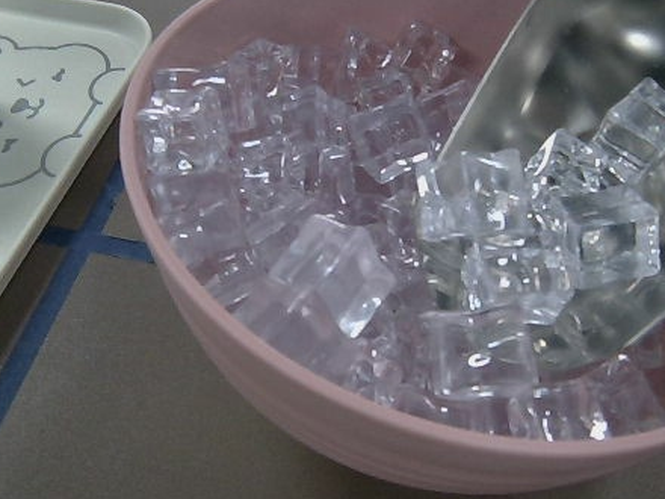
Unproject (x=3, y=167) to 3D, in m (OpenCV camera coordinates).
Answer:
(-0.151, -0.038, 0.330)

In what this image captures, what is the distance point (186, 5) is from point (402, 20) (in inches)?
7.11

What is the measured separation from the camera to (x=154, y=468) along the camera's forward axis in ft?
0.812

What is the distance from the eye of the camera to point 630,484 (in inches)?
9.58

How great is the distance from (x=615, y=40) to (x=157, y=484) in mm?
213

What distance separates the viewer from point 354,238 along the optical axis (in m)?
0.230

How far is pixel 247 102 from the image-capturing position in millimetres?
246

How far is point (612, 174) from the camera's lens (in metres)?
0.215

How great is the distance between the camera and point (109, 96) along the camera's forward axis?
36.0 centimetres

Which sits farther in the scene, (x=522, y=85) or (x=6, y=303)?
(x=6, y=303)

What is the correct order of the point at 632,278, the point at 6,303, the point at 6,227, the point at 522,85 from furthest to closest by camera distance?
the point at 6,227 → the point at 6,303 → the point at 522,85 → the point at 632,278

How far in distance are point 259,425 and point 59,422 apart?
0.072 meters

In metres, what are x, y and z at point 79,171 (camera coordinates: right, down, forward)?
(-0.114, -0.035, 0.324)

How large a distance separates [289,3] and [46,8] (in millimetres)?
201

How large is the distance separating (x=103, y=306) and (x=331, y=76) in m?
0.129

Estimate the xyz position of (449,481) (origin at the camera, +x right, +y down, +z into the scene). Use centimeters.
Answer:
(2.9, 5.7, 17.2)

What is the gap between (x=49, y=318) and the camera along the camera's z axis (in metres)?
0.283

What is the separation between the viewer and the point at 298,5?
25.9cm

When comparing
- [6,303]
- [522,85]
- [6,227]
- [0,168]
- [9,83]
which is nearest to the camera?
[522,85]

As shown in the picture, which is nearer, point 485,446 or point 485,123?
point 485,446

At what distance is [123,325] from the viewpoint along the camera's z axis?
28.1 cm

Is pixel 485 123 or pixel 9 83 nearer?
pixel 485 123

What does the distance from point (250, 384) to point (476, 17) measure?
0.559ft
